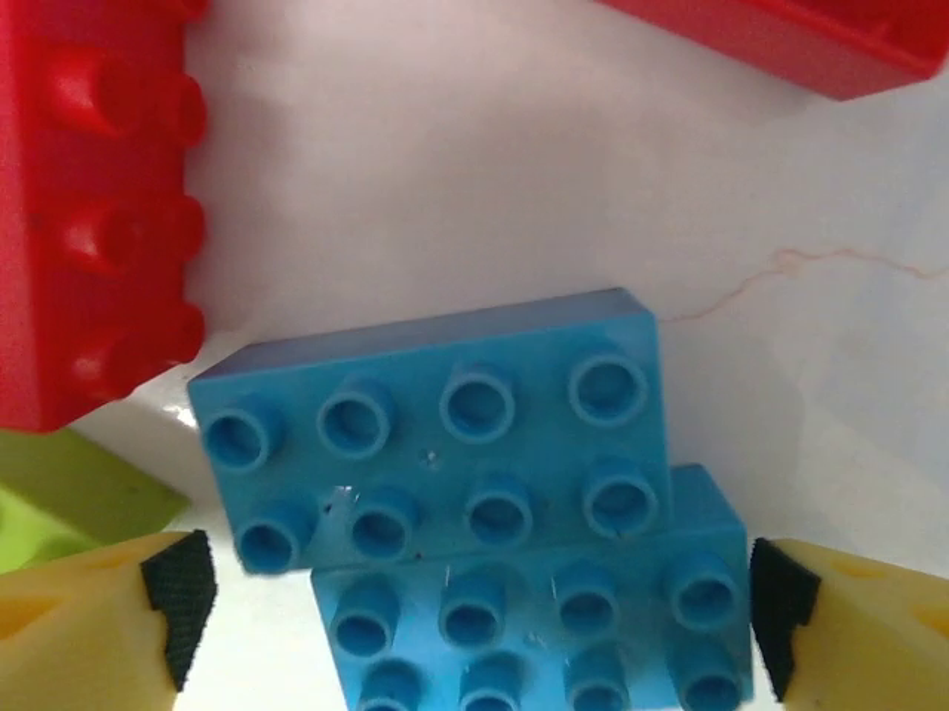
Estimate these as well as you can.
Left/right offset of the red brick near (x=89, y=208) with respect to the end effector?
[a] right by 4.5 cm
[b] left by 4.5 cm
b
